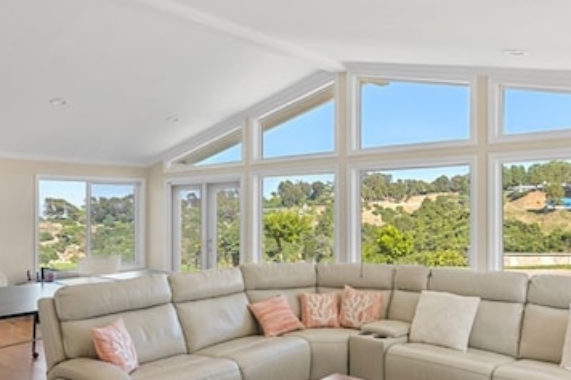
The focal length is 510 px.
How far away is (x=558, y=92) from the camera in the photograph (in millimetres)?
4460

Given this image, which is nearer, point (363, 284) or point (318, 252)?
point (363, 284)

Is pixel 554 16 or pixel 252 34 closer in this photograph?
pixel 554 16

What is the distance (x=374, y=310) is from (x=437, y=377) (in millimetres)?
1004

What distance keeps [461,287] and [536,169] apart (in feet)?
4.49

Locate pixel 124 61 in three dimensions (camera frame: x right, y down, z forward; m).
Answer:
(-1.47, -1.16, 4.61)

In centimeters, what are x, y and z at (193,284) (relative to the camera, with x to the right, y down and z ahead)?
(-72, 73, 388)

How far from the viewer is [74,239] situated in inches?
294

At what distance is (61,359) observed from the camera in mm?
2968

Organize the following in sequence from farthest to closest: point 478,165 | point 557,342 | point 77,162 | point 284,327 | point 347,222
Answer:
point 77,162, point 347,222, point 478,165, point 284,327, point 557,342

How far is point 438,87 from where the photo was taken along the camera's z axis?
5221 mm

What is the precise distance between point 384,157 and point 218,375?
126 inches

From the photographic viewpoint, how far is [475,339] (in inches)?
149

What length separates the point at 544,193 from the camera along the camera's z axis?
454cm

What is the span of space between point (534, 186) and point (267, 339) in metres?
2.73

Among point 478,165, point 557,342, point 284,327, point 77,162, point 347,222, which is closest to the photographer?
point 557,342

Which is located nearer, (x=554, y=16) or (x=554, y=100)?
(x=554, y=16)

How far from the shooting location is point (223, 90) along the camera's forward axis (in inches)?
228

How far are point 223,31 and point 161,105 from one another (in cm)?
192

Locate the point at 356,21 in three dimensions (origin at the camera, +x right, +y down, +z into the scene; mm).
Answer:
(486, -1153, 3559)

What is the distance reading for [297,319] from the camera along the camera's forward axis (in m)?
4.30

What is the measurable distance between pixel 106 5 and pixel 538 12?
277 centimetres

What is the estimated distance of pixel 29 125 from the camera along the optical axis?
5.90m
